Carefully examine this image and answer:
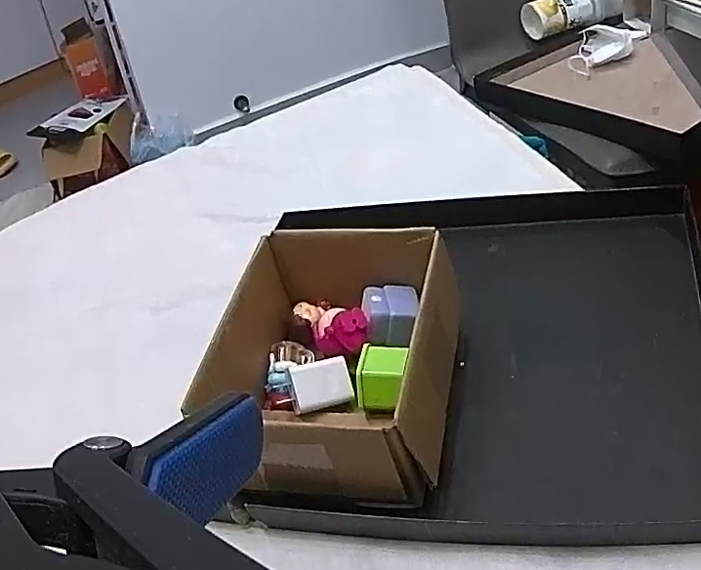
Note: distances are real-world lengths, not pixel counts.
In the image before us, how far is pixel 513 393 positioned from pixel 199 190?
1.788 ft

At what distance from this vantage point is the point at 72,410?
2.230 ft

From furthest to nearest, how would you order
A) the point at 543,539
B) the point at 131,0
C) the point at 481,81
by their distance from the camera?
the point at 131,0 > the point at 481,81 > the point at 543,539

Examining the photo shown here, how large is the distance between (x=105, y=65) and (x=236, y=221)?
185.1 centimetres

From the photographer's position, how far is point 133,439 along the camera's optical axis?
2.074 feet

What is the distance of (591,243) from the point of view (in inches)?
26.59

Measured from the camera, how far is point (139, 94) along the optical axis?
1928 millimetres

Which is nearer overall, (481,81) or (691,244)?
(691,244)

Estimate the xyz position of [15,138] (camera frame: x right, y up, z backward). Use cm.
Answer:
(-127.8, 51.2, -248.3)

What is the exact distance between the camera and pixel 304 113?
105.2 centimetres

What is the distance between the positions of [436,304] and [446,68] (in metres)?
1.744

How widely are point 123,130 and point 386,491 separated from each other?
169.6cm

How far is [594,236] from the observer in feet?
2.244

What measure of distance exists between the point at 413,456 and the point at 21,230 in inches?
29.92

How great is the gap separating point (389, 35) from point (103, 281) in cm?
149.2

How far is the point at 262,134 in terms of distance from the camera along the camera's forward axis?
1.031 m

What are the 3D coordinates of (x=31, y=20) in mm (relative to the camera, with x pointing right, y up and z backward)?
(-1406, 1072, -2746)

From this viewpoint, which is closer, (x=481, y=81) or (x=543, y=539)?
(x=543, y=539)

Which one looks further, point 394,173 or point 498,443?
point 394,173

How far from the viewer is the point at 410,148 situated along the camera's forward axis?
904 mm

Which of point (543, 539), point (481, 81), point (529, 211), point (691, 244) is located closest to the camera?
point (543, 539)

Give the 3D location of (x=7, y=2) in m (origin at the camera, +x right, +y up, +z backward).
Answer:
(-1.505, 1.129, -2.667)

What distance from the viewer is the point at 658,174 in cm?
80.6
